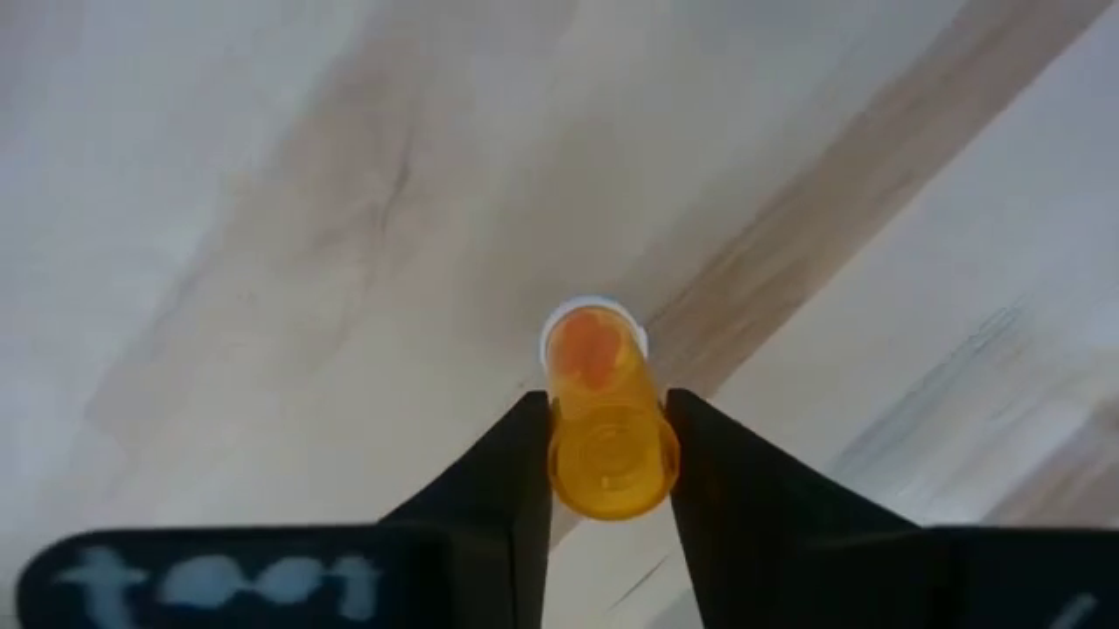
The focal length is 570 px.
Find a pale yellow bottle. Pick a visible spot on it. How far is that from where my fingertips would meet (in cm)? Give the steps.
Where the fingertips would meet: pixel (616, 420), depth ≈ 11.0 cm
Pale yellow bottle: pixel (616, 448), depth ≈ 9.0 cm
Ahead = object depth − fingertip depth = 9.0 − 11.0 = -2.0 cm
Right of the fingertips ≈ -0.2 cm
Down from the fingertips ≈ 0.1 cm
Straight-line distance = √(ahead² + right² + down²) = √((-2.0)² + (-0.2)² + 0.1²) = 2.0 cm
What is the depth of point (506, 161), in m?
0.147
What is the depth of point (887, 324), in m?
0.163
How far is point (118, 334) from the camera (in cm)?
15.5
